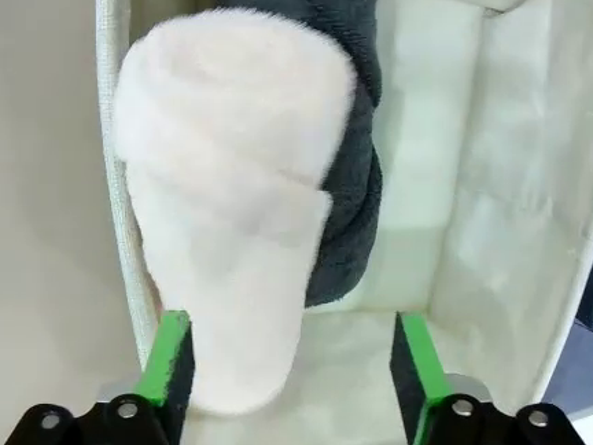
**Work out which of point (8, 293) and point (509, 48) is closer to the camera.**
point (509, 48)

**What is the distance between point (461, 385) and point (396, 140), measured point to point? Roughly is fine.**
217 mm

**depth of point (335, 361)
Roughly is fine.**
320 mm

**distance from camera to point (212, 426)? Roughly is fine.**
261 mm

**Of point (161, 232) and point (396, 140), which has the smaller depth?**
point (161, 232)

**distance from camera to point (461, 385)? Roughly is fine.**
107 mm

